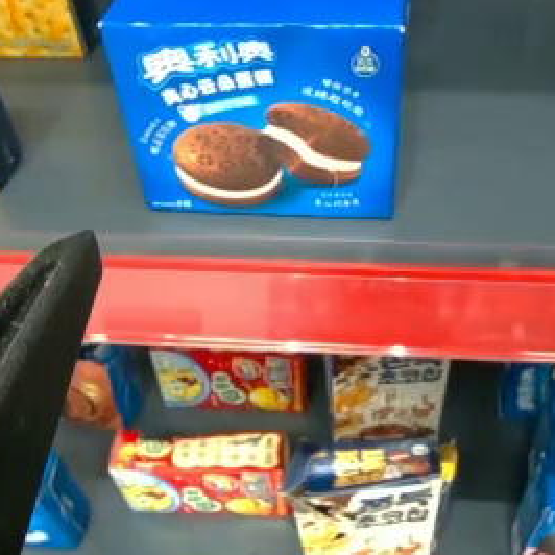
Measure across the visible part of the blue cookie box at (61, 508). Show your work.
Real size ~ 6.3 cm
Endpoints: (51, 548), (71, 473)
Apparent size = sqrt((71 - 51)**2 + (548 - 473)**2) = 78 px
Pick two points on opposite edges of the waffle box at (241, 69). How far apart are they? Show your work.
Real size ~ 9.7 cm
Endpoints: (112, 66), (402, 74)
Apparent size = sqrt((402 - 112)**2 + (74 - 66)**2) = 290 px
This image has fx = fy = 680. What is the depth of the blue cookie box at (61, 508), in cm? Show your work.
Distance = focal length * real size / apparent size = 680 * 6.3 / 78 = 54.9 cm
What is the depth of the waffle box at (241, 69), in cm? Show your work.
Distance = focal length * real size / apparent size = 680 * 9.7 / 290 = 22.7 cm
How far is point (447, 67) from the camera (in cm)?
36.1
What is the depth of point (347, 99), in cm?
23.0
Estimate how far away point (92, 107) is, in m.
0.333
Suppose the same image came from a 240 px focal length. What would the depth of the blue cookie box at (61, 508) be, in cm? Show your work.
Distance = focal length * real size / apparent size = 240 * 6.3 / 78 = 19.4 cm
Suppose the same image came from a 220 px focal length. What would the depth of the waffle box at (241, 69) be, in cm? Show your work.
Distance = focal length * real size / apparent size = 220 * 9.7 / 290 = 7.4 cm
